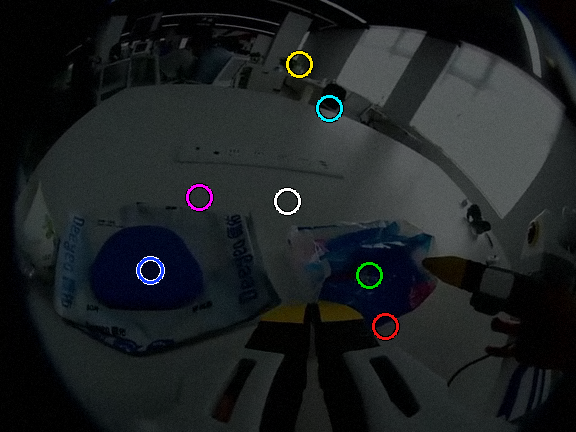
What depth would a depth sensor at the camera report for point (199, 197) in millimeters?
approximately 193 millimeters
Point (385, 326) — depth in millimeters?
approximately 172 millimeters
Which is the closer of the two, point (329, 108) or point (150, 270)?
point (150, 270)
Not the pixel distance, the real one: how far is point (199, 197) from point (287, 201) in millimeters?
approximately 112 millimeters
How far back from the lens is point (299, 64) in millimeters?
approximately 2498 millimeters
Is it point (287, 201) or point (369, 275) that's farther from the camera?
point (287, 201)
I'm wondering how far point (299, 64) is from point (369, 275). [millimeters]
approximately 3637 millimeters
